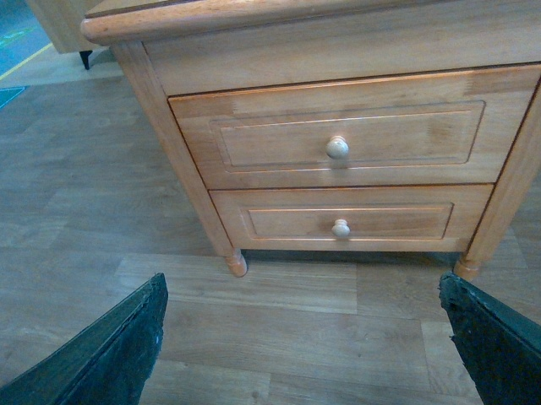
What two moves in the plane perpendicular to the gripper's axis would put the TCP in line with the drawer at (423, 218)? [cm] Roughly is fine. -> To line the gripper up with the drawer at (423, 218) in its own frame, it should move 20 centimeters right and 18 centimeters down.
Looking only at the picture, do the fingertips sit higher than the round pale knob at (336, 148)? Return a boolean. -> False.
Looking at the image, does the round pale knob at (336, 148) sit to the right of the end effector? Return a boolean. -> true
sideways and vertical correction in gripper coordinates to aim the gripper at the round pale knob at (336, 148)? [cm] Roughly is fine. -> Aligning the claw with the round pale knob at (336, 148) in the gripper's frame takes 6 centimeters right and 6 centimeters down.
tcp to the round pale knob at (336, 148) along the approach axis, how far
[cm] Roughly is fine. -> The round pale knob at (336, 148) is 28 centimeters ahead.
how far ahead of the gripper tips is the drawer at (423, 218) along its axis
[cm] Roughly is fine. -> 32 centimeters ahead.
